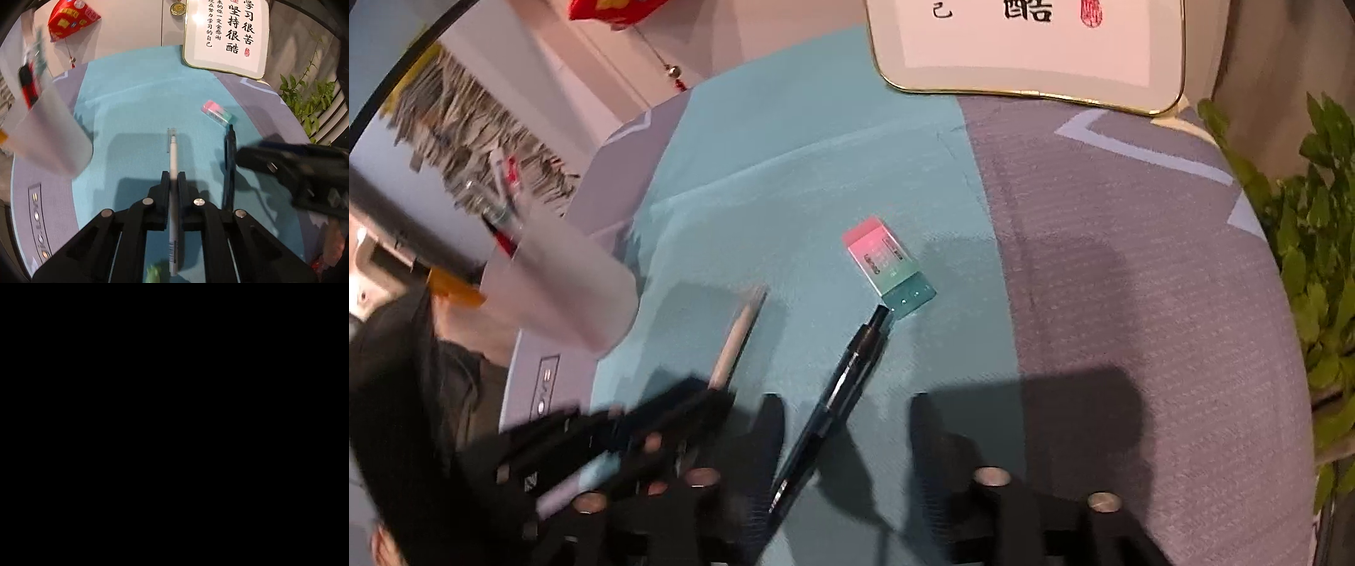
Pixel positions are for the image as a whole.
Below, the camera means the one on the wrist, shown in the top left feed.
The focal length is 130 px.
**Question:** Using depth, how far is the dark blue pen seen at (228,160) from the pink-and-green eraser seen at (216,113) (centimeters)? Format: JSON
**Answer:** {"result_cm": 6.4}

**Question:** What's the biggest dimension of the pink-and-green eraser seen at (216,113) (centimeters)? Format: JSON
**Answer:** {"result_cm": 3.9}

